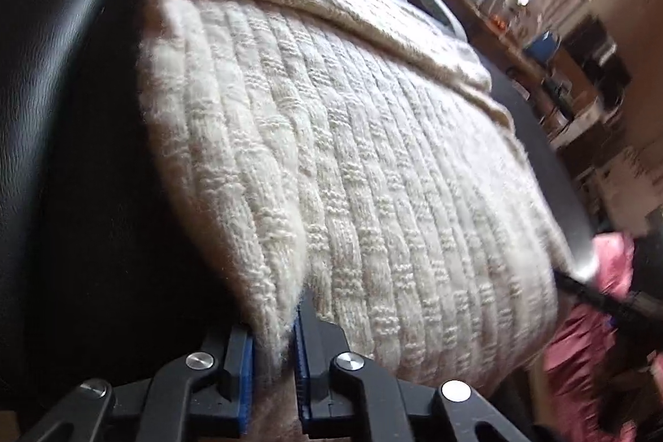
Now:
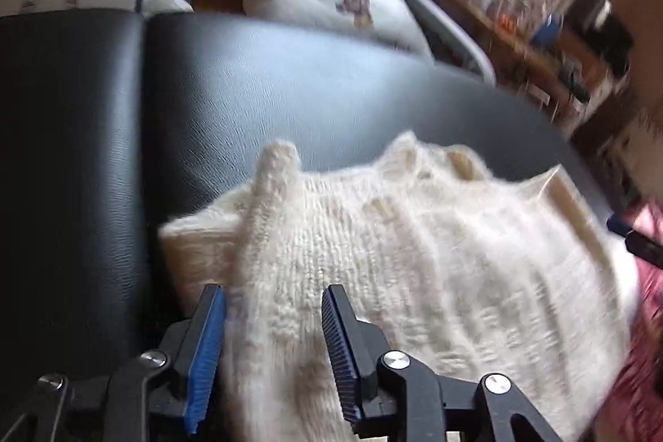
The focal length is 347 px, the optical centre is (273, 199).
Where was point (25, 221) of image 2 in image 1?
out of view
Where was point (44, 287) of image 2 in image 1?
out of view
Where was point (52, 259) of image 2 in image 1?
out of view
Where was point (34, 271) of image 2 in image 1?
out of view
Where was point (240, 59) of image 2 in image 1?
out of view
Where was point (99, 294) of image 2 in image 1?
out of view
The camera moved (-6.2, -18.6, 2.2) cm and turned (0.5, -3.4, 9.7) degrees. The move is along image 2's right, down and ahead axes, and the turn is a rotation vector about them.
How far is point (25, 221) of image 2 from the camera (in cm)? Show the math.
In image 1: out of view, so can't triangulate
Estimated depth ≈ 17.7 cm
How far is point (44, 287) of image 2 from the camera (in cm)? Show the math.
In image 1: out of view, so can't triangulate
Estimated depth ≈ 16.1 cm
